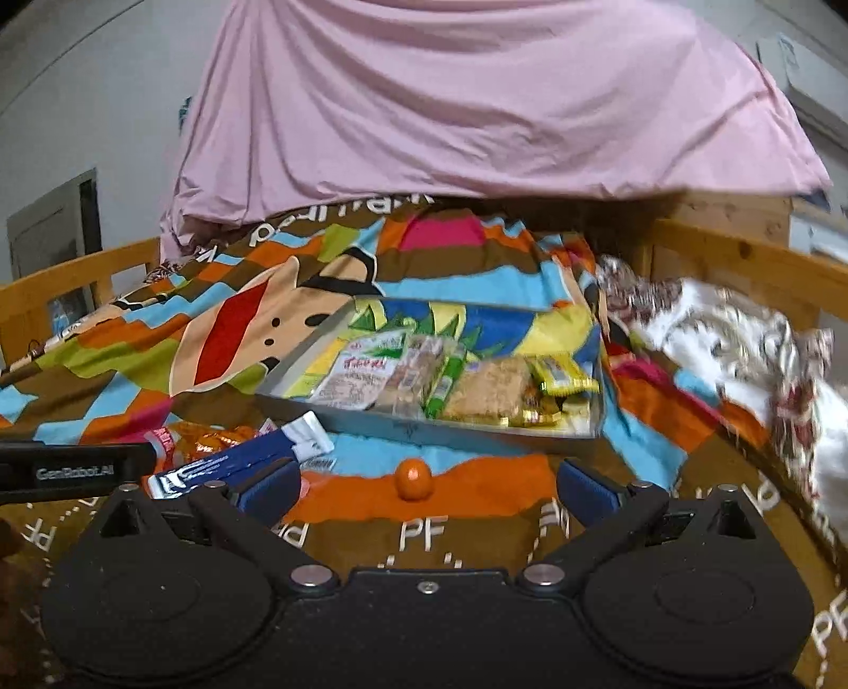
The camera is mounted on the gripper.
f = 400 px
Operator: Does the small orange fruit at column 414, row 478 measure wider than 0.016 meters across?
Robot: Yes
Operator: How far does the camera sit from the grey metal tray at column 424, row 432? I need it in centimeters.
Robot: About 34.7 centimeters
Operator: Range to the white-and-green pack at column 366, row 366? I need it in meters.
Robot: About 0.464 meters
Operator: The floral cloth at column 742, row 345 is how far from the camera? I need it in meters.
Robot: About 0.330 meters
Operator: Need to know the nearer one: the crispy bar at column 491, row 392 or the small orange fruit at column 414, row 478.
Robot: The small orange fruit
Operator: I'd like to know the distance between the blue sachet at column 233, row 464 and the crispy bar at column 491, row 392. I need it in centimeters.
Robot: About 24.6 centimeters
